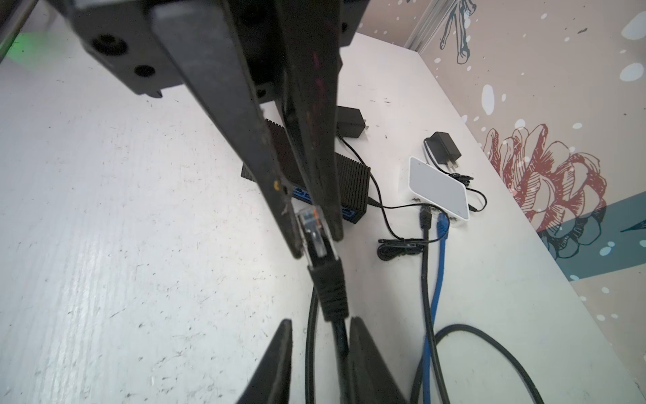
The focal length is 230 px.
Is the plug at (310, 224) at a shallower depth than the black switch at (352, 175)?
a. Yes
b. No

a

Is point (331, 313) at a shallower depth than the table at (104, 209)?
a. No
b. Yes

b

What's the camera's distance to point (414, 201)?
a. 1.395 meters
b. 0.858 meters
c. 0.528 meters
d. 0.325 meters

d

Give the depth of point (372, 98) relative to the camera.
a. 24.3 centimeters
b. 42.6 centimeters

b

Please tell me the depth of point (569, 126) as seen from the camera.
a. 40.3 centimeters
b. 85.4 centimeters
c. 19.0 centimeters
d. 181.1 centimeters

a

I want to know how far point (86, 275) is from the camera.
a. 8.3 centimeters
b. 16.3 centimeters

b

